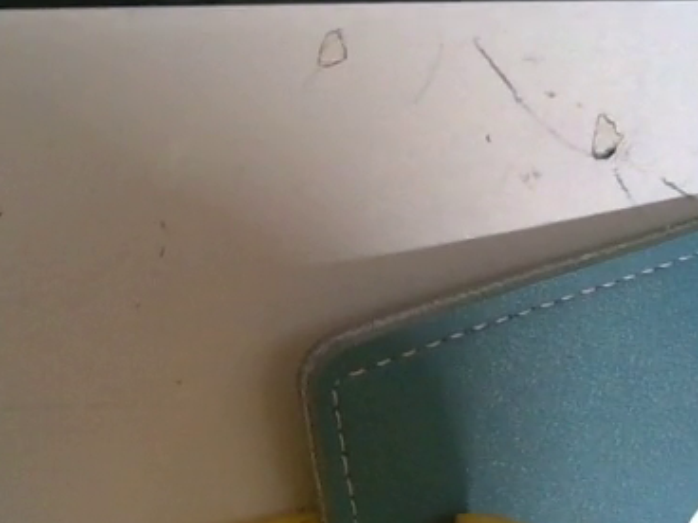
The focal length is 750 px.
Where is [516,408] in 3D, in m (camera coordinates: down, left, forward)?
(0.017, -0.020, 0.088)

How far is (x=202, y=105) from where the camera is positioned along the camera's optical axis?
0.07 m

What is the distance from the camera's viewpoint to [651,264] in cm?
9.0

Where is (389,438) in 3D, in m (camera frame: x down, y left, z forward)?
(0.020, -0.005, 0.083)

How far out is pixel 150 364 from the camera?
7.7cm

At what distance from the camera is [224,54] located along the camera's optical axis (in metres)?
0.07

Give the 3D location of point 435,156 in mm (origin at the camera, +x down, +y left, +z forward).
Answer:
(-11, -9, 81)

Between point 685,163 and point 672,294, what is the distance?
0.054ft

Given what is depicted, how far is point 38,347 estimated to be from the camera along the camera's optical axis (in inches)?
2.87

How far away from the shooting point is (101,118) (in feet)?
0.23

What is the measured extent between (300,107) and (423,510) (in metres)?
0.05

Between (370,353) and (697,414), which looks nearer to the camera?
(370,353)

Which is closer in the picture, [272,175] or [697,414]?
[272,175]

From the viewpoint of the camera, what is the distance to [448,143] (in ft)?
0.27

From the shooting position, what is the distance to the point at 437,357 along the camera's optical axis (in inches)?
3.24

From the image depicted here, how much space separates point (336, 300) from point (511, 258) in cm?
2.2

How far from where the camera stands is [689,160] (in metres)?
0.09

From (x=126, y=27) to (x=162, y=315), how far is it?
28mm
